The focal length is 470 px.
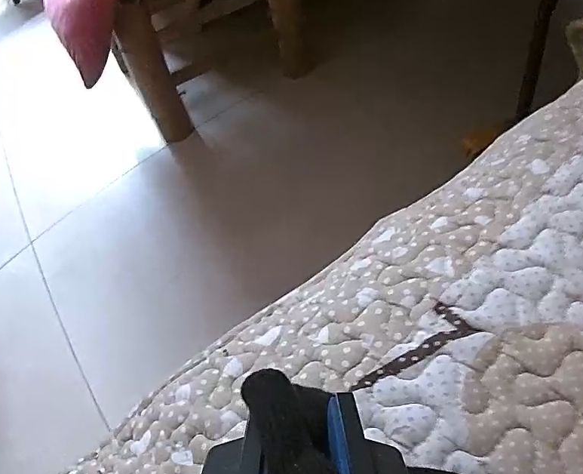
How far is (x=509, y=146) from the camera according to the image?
0.276 m

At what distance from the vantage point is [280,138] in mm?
745

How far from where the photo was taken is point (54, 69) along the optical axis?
40.12 inches

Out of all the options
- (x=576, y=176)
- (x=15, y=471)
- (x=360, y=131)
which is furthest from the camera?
(x=360, y=131)

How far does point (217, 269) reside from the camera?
636 millimetres

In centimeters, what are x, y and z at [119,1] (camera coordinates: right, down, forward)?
(-22.7, -31.8, 53.1)

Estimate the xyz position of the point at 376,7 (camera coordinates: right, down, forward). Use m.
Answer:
(0.183, -0.506, 0.917)

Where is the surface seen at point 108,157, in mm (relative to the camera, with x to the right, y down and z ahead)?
(-334, -151, 796)

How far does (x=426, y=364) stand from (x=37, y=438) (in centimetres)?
58.8

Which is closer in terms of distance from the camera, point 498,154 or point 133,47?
point 498,154

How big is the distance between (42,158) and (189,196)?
38.1 cm

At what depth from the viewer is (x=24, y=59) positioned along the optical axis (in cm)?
109.7

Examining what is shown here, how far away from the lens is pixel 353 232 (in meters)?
0.633

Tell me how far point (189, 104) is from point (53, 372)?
0.526 m

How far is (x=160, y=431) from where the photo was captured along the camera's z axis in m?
0.220

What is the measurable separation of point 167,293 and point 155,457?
1.423ft

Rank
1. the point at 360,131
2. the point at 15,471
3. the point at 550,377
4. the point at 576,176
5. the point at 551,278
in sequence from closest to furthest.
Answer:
the point at 550,377
the point at 551,278
the point at 576,176
the point at 15,471
the point at 360,131

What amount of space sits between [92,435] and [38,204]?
451 mm

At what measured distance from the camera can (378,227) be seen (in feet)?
0.956

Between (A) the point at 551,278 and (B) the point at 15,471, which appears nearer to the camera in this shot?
(A) the point at 551,278

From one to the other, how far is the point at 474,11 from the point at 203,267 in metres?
0.791

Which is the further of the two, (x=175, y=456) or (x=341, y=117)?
(x=341, y=117)

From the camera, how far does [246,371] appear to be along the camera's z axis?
230 millimetres
